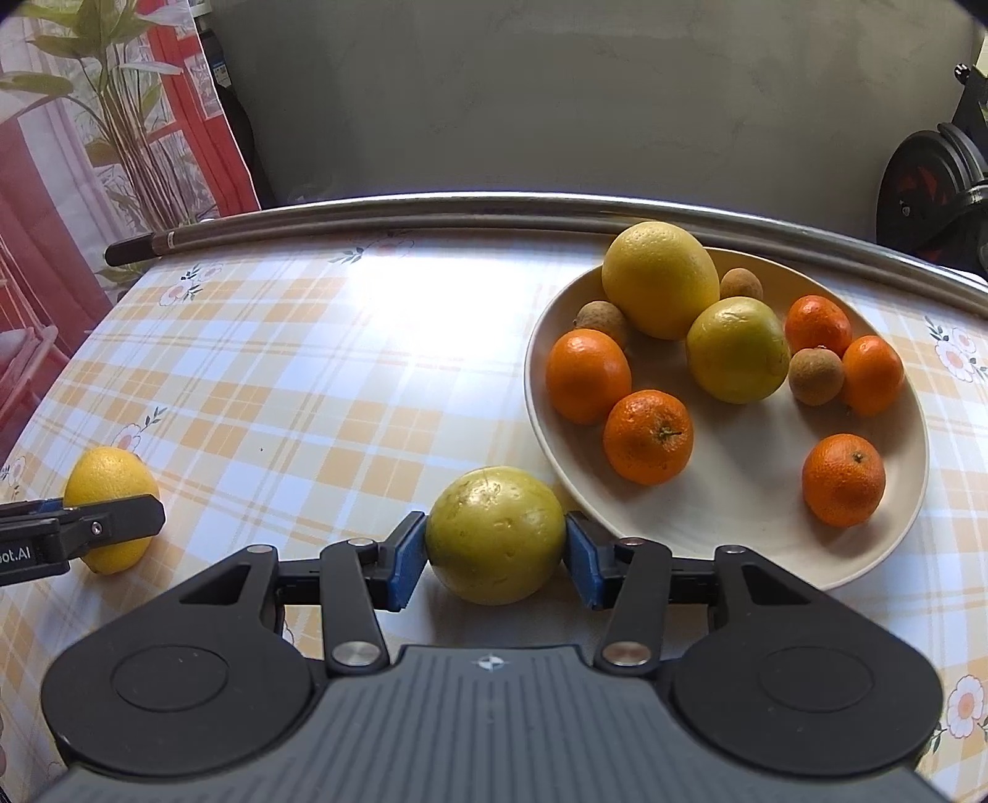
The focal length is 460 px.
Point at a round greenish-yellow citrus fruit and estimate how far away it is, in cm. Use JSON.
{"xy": [495, 528], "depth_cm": 11.8}
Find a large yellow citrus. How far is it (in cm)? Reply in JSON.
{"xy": [656, 274], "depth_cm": 19.1}
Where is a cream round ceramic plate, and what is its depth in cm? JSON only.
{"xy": [739, 491], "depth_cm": 16.6}
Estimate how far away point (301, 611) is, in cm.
15.6
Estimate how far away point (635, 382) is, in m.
0.208
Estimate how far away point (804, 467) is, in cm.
15.3
